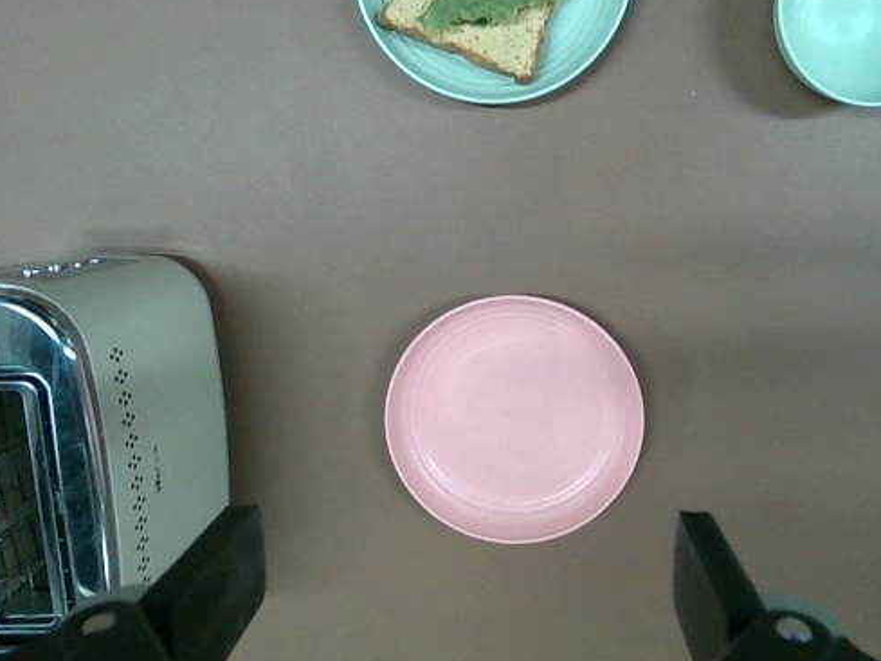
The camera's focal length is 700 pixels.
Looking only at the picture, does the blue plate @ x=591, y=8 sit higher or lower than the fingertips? higher
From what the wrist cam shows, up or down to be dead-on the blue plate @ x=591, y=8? up
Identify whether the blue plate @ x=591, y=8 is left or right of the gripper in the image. right
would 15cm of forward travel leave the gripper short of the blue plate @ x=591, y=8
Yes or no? yes
